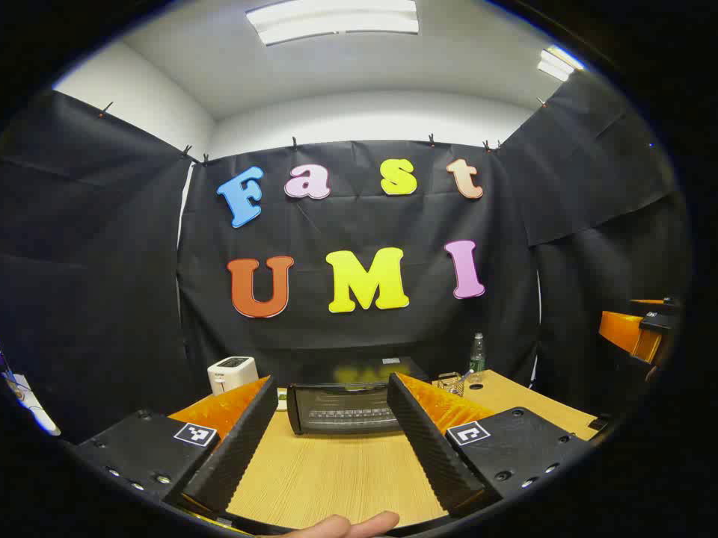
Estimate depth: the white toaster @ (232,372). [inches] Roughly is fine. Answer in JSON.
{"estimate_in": 22}
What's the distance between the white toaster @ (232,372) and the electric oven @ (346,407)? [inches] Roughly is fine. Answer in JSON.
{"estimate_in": 14}
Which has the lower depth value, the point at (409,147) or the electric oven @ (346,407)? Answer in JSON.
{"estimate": "electric oven @ (346,407)"}
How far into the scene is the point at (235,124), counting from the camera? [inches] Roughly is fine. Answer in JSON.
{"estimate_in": 54}
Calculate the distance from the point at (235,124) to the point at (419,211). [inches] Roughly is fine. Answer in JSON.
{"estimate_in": 64}
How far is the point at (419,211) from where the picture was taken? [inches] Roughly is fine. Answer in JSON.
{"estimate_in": 41}
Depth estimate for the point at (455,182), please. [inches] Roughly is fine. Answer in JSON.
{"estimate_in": 42}
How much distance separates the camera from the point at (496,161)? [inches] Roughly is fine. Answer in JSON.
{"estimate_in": 42}
